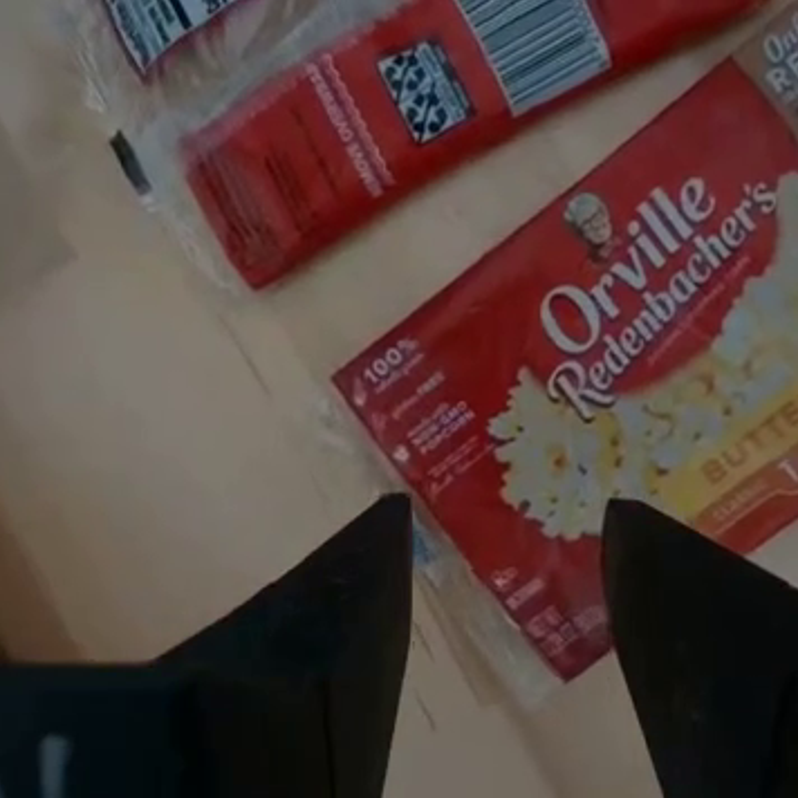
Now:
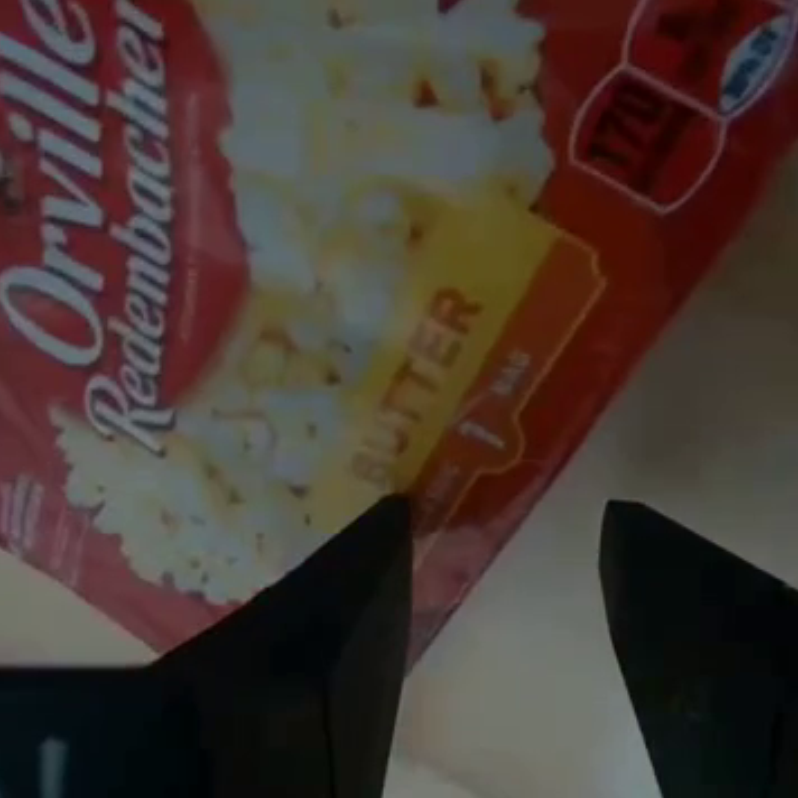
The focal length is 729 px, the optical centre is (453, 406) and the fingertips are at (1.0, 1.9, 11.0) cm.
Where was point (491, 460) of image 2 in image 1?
[787, 486]
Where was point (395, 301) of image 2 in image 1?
[785, 385]
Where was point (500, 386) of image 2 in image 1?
out of view
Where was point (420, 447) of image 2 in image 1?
[750, 466]
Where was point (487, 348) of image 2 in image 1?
out of view
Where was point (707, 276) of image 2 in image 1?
out of view
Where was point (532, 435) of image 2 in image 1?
out of view
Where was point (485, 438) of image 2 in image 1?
[789, 472]
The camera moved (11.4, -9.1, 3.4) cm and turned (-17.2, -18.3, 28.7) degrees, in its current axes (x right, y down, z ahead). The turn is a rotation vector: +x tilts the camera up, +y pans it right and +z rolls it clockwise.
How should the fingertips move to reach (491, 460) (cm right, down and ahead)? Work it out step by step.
In image 1: (787, 486)
Lens distortion: small
Without the rotation = (787, 486) rotated by (17.2, 18.3, -28.7) degrees = (1086, -31)
Parallax in x = 1086 - 491 = 595 px
Pixels from centre = 1086 - 453 = 633 px
Depth = (focal length * move right - pixels from centre * move ahead) / parallax = (729 * 11.4 - 633 * 3.4) / 595 = (8310.6 - 2152.2) / 595 = 6158.4 / 595 = 10.4 cm
Right of the camera = (x - centre x) * depth / focal length = (491 - 453) * 10.4 / 729 = 0.5 cm
Down from the camera = (y - centre y) * depth / focal length = (460 - 406) * 10.4 / 729 = 0.8 cm
Offset = (right, down, depth) - fingertips = (0.5, 0.8, 10.4) - (1.0, 1.9, 11.0) = (-0.5, -1.1, -0.6) cm
If I closed now, would that point be between the fingertips? maybe
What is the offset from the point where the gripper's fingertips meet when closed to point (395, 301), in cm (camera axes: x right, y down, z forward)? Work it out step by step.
In image 1: (785, 385)
Lens distortion: small
Without the rotation = (785, 385) rotated by (17.2, 18.3, -28.7) degrees = (1036, -161)
Parallax in x = 1036 - 395 = 641 px
Pixels from centre = 1036 - 453 = 583 px
Depth = (focal length * move right - pixels from centre * move ahead) / parallax = (729 * 11.4 - 583 * 3.4) / 641 = (8310.6 - 1982.2) / 641 = 6328.4 / 641 = 9.9 cm
Right of the camera = (x - centre x) * depth / focal length = (395 - 453) * 9.9 / 729 = -0.8 cm
Down from the camera = (y - centre y) * depth / focal length = (301 - 406) * 9.9 / 729 = -1.4 cm
Offset = (right, down, depth) - fingertips = (-0.8, -1.4, 9.9) - (1.0, 1.9, 11.0) = (-1.8, -3.3, -1.1) cm
If I closed now, would that point be between the fingertips? no
